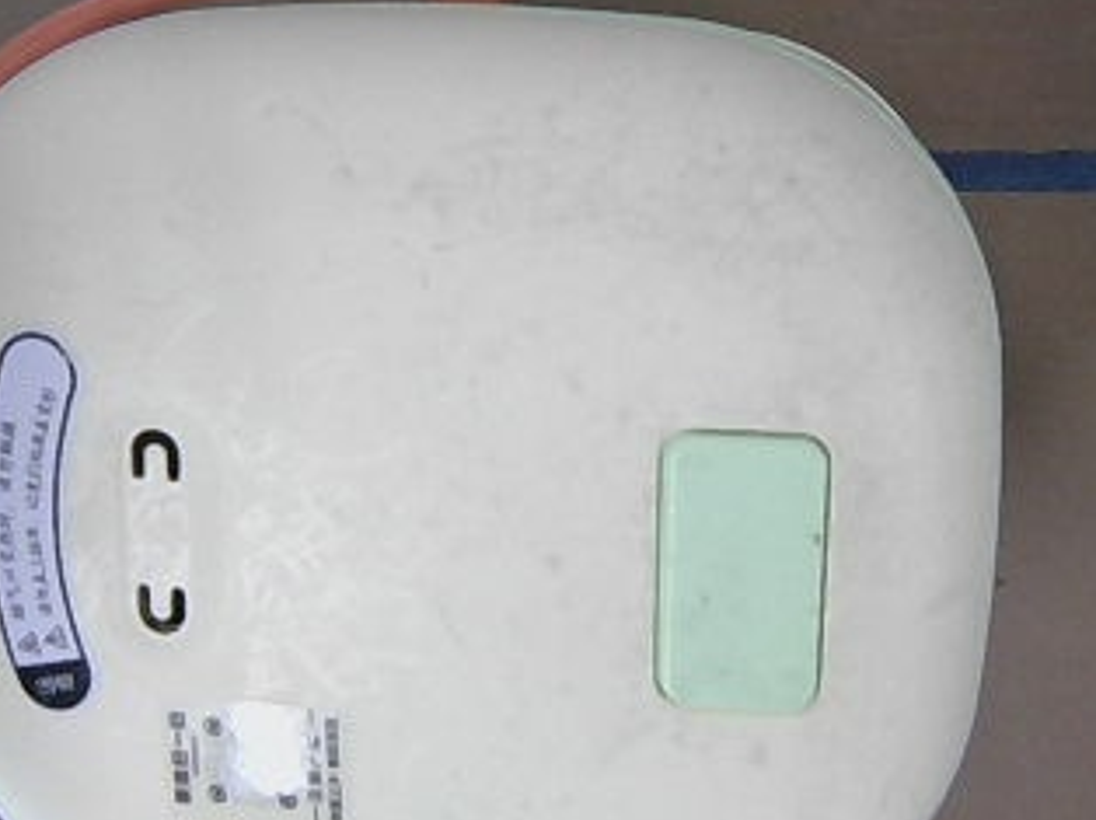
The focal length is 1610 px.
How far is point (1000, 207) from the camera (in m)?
0.411
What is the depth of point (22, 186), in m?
0.255
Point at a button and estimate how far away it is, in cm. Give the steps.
Position in the image: (741, 570)
Endpoints: (738, 713), (745, 431)
Span in the image = √((745 - 738)² + (713 - 431)²) = 282 px
Real span ≈ 4.5 cm
Distance = focal length · real span / span in the image = 1610 · 4.5 / 282 = 25.7 cm
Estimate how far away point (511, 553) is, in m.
0.250
